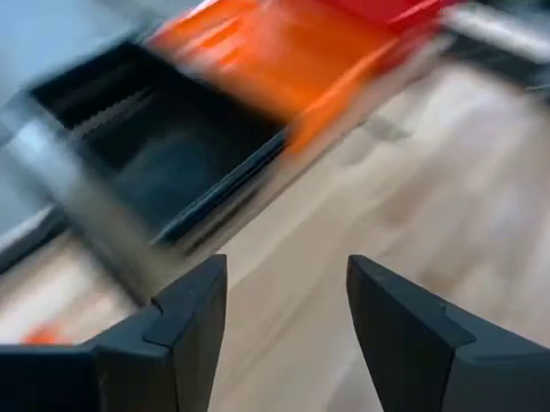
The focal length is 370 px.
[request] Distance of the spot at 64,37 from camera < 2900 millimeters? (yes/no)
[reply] yes
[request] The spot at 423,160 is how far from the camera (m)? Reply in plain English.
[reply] From the lens, the spot at 423,160 is about 0.518 meters away.
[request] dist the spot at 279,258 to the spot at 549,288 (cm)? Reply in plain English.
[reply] Between the spot at 279,258 and the spot at 549,288, the distance is 29.9 centimeters.
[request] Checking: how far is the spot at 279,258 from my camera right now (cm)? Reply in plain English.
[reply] In this image, the depth of the spot at 279,258 is roughly 41.4 centimeters.
